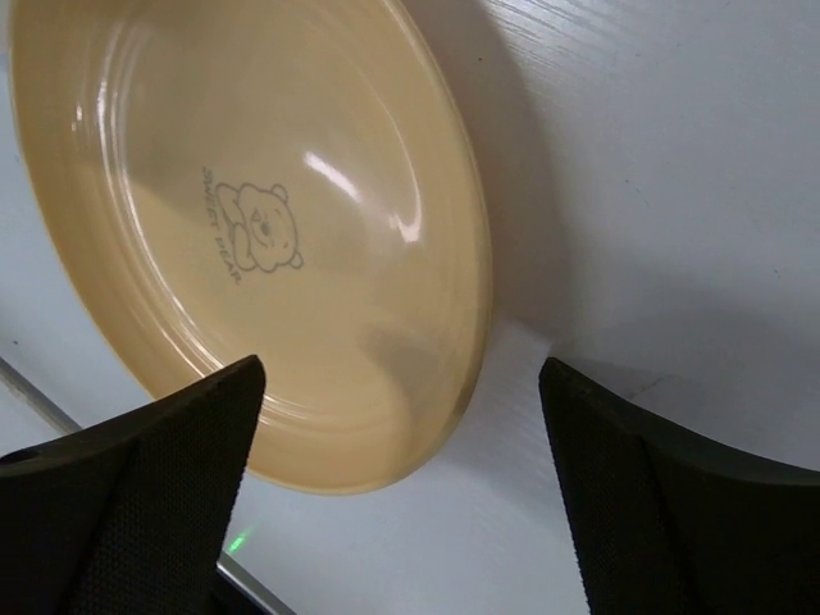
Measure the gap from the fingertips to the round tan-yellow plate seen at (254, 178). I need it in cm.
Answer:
8.3
